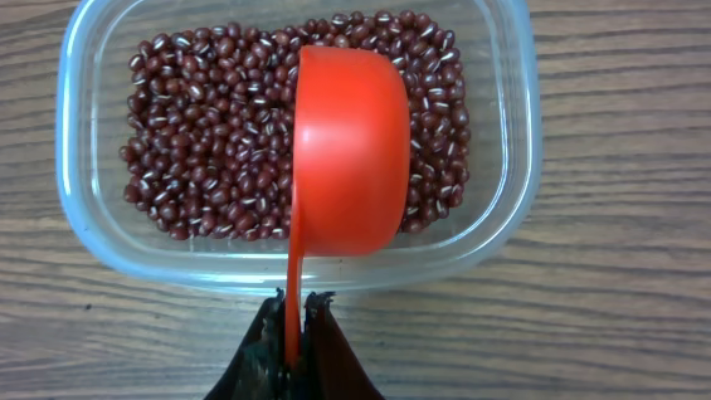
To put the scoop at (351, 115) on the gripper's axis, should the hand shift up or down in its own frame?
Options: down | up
up
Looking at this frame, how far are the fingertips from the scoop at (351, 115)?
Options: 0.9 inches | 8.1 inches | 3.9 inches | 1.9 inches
1.9 inches
